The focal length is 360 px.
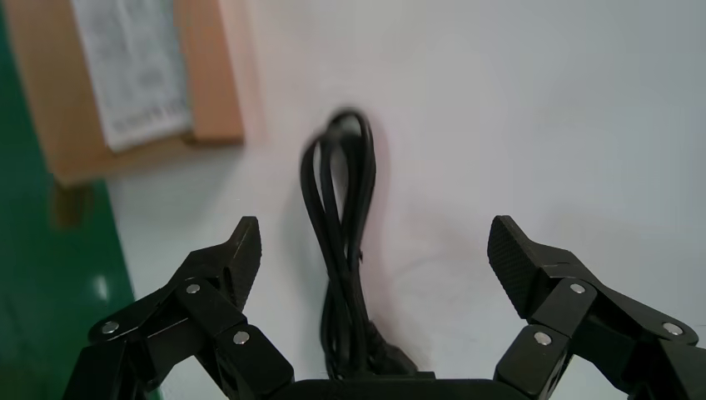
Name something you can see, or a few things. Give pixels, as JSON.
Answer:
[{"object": "cable", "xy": [345, 217]}]

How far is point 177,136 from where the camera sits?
310 millimetres

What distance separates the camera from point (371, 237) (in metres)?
0.258

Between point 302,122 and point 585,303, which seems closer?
point 585,303

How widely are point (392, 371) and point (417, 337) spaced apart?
0.031m

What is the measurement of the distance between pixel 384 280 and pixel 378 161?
0.279 feet

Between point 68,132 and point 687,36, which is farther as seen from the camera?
point 68,132

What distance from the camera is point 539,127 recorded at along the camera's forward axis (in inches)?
8.03

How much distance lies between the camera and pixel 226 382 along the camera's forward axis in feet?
0.286

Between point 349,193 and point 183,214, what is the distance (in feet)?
0.575

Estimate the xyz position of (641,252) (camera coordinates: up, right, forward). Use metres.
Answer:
(-0.026, 0.157, 0.195)

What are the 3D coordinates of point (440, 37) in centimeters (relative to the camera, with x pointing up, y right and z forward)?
(10.0, 5.2, 21.6)

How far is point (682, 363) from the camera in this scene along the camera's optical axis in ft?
0.255

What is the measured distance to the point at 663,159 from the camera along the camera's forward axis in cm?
18.4

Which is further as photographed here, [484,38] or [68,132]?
[68,132]

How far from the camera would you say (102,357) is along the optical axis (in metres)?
0.081

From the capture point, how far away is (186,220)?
330 millimetres

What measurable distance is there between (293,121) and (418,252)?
13.0 cm
